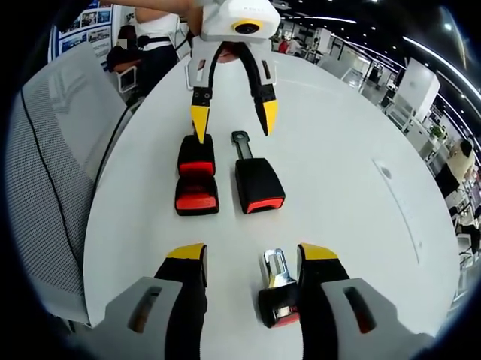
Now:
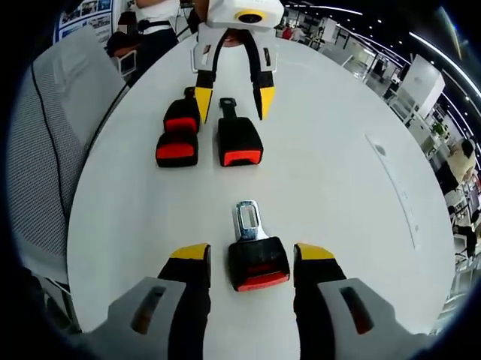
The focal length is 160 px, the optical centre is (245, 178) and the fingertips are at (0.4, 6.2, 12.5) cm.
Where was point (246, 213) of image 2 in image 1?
[272, 260]
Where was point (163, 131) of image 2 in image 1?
[178, 176]
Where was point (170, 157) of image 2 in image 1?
[191, 208]
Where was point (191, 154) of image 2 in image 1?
[213, 205]
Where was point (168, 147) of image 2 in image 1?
[188, 197]
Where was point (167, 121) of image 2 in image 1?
[181, 164]
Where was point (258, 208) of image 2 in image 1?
[283, 254]
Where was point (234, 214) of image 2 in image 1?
[261, 262]
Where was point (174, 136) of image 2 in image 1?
[193, 185]
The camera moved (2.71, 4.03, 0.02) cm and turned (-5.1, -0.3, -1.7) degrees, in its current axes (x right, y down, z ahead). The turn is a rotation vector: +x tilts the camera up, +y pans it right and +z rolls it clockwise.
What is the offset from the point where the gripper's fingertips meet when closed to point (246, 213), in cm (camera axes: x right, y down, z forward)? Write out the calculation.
Match in image 1: (272, 260)
Lens distortion: too large to triangulate
Estimated depth ≈ 16.4 cm
Right of the camera = (x - centre x) × depth / focal length = (246 - 245) × 16.4 / 160 = 0.1 cm
Down from the camera = (y - centre y) × depth / focal length = (213 - 178) × 16.4 / 160 = 3.6 cm
From the fingertips = (right, down, depth) - fingertips = (0.1, 3.6, 16.4) - (0.4, 6.2, 12.5) = (-0.3, -2.6, 3.9) cm
If I closed now, would that point be between the fingertips? no
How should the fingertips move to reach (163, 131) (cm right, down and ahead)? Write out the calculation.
Match in image 1: (178, 176)
Lens distortion: too large to triangulate
Estimated depth ≈ 21.7 cm
Right of the camera ≈ -12.8 cm
Down from the camera ≈ -7.3 cm
From the fingertips = (right, down, depth) - fingertips = (-12.8, -7.3, 21.7) - (0.4, 6.2, 12.5) = (-13.2, -13.5, 9.2) cm
If I closed now, would that point be between the fingertips? no
